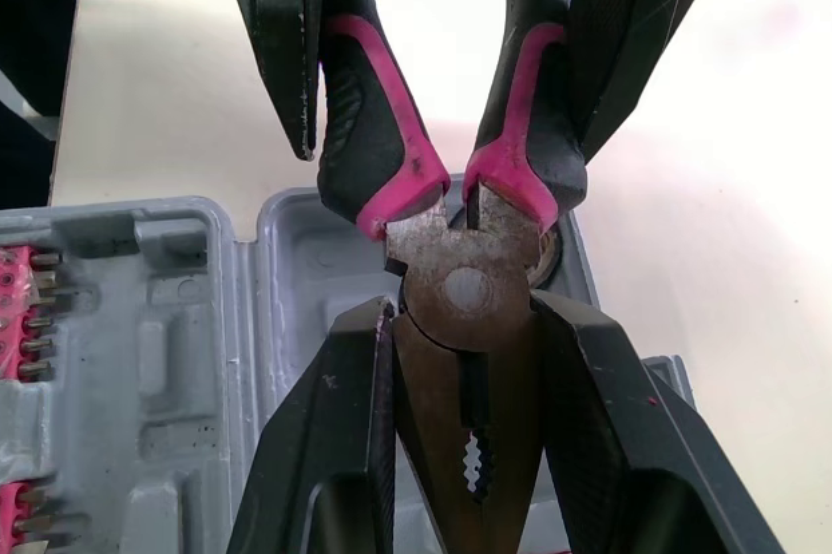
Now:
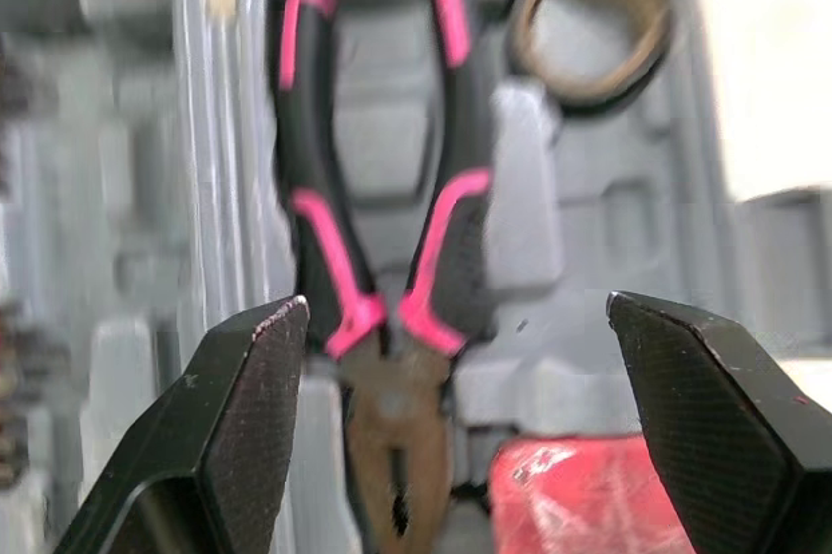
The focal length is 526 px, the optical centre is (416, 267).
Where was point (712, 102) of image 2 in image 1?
[593, 297]
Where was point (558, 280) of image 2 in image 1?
hidden
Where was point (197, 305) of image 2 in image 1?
[223, 464]
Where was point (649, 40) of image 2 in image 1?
[548, 255]
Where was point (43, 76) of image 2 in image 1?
[89, 285]
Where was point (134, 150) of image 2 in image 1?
[166, 338]
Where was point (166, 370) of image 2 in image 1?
[188, 525]
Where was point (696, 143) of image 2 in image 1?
hidden
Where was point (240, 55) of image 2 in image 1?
[257, 267]
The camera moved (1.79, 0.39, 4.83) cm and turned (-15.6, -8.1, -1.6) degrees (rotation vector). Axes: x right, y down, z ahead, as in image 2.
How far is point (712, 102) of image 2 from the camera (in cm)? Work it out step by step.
In image 1: (593, 297)
Lens distortion: small
Without the rotation = (593, 297) rotated by (15.6, 8.1, 1.6) degrees = (687, 156)
Parallax in y = 156 − 102 = 54 px
Pixels from centre = 156 − 267 = -111 px
Depth = (focal length × move down − pixels from centre × move ahead) / parallax = (526 × 0.39 − (-111) × 4.83) / 54 = (205.14 − (-536.13)) / 54 = 741.27 / 54 = 13.7 cm
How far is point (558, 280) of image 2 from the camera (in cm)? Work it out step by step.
In image 1: hidden, so can't triangulate
Depth by eye ≈ 13.9 cm
